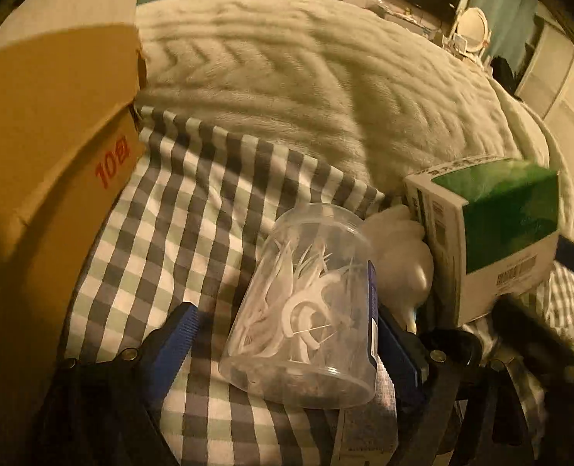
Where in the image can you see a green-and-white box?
(499, 240)

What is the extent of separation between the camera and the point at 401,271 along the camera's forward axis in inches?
4.21

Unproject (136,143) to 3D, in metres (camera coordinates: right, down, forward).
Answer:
(-0.086, -0.053, 0.109)

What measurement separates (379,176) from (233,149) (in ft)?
0.310

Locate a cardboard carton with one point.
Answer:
(55, 159)

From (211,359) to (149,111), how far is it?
0.475ft

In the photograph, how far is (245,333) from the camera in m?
0.075

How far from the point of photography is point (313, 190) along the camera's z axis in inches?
5.45

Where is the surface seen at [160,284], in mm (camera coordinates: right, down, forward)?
(-56, 22, 93)

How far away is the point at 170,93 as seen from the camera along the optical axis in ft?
0.373

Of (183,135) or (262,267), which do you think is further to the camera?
(183,135)

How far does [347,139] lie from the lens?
0.445ft

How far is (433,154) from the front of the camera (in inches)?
5.23

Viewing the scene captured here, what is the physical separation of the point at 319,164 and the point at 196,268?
9.1cm

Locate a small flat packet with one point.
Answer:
(368, 421)

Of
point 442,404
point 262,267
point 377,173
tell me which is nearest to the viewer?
point 442,404

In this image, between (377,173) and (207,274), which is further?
(377,173)

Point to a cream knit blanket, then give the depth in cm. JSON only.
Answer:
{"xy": [310, 90], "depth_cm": 12.1}

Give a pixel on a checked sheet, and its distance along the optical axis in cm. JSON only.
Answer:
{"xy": [198, 225], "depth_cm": 12.3}

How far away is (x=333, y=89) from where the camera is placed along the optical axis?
122 millimetres

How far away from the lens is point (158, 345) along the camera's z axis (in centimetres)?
6.8

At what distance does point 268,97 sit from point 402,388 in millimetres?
155
